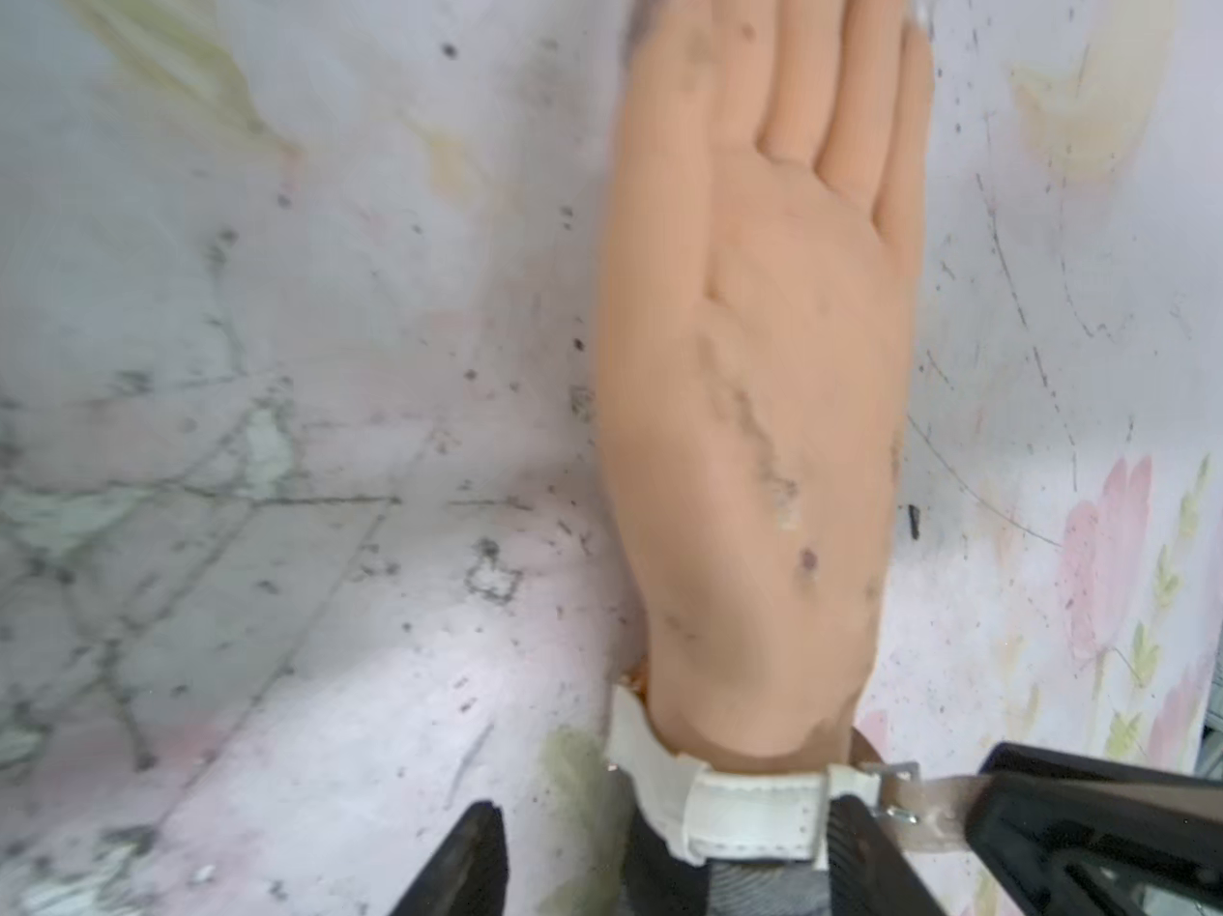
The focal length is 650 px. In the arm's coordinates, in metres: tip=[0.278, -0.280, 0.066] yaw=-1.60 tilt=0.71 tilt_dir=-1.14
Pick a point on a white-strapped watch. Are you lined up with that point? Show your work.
White-strapped watch: pixel (714, 813)
Going straight down, the gripper lands at: (515, 691)
Error right in the image ≈ 0.019 m
Error up in the image ≈ -0.011 m
Image right, in the arm's axes = (cos(yaw), sin(yaw)) = (cos(-1.60), sin(-1.60)) = (-0.029, -1.000)
Image up, in the arm's axes = (-sin(yaw), cos(yaw)) = (1.000, -0.029)
Move = error right × image right + error up × image up = 0.019 × (-0.029, -1.000) + (-0.011) × (1.000, -0.029) = (-0.012, -0.019) m
Goal = tip + move = (0.278, -0.280) + (-0.012, -0.019) = (0.266, -0.299) m
Distance to move = √((-0.012)² + (-0.019)²) = 0.022 m
Lined up (within 0.02 m)? 0.022 ≥ 0.02, so no
